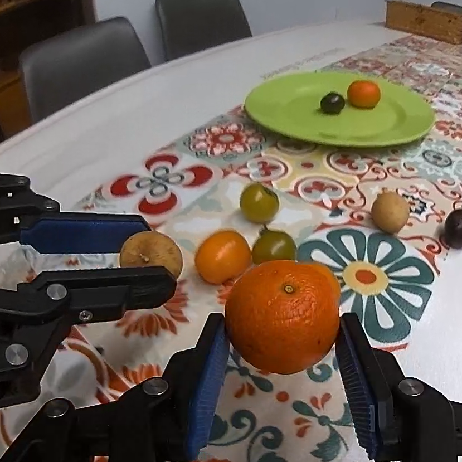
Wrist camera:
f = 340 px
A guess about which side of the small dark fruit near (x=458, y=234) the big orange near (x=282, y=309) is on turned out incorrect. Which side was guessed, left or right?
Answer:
Right.
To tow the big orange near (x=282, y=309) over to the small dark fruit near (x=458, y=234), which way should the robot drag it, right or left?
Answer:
Right.
